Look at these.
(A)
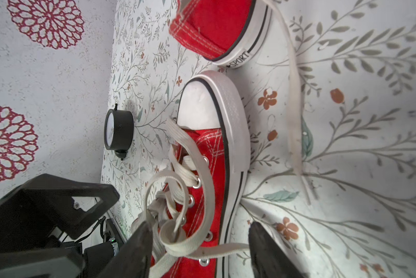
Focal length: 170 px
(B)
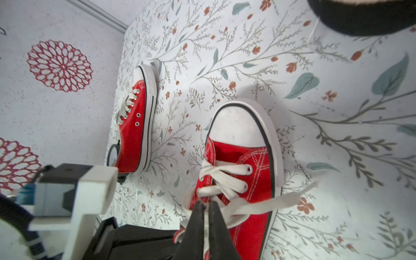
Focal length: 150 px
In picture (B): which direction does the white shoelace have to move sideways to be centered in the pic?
right
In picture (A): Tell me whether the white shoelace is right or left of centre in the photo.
right
